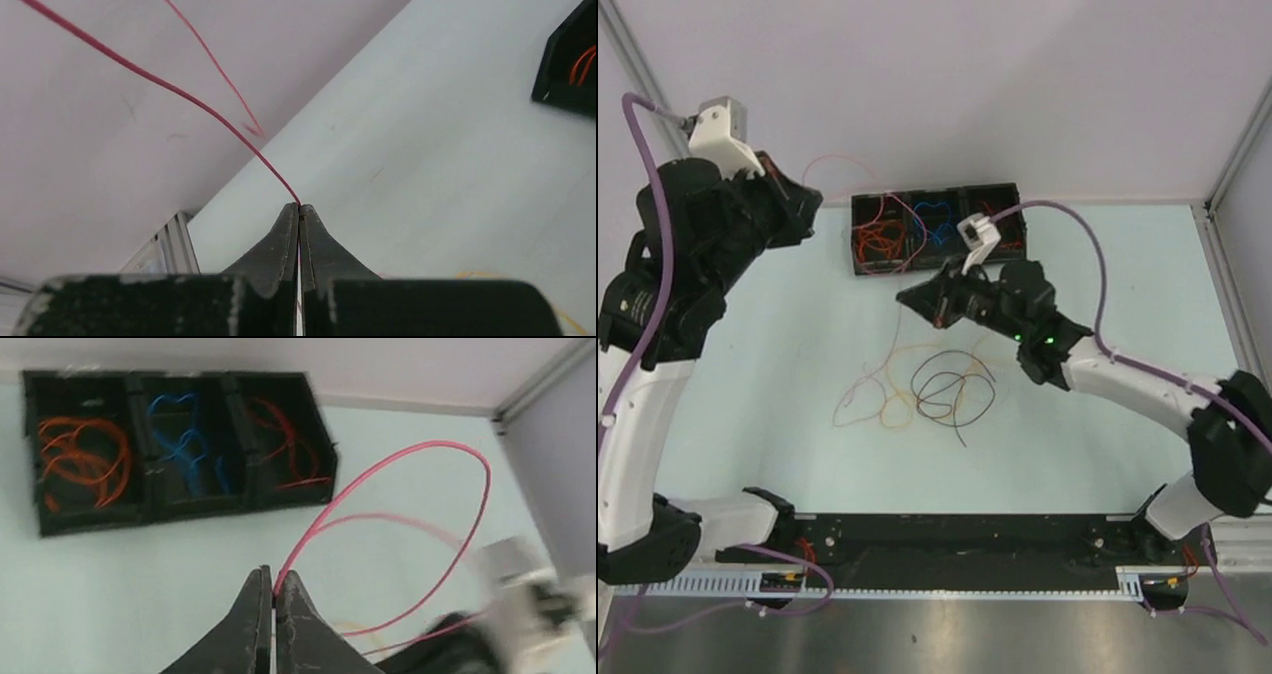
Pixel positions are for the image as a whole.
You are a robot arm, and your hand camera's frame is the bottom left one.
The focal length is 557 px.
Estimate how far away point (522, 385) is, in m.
1.015
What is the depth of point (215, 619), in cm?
63.9
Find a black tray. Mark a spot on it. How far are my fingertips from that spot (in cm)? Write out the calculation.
Where the fingertips would meet: at (274, 578), depth: about 14.9 cm
Black tray: at (90, 520), depth: about 60.9 cm
Ahead = object depth - fingertip depth = 60.9 - 14.9 = 46.0 cm
Right of the fingertips: about -20.7 cm
Down from the fingertips: about -0.8 cm
Total distance = sqrt(ahead^2 + right^2 + down^2) = sqrt(46.0^2 + (-20.7)^2 + (-0.8)^2) = 50.4 cm
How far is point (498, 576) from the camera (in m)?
0.330
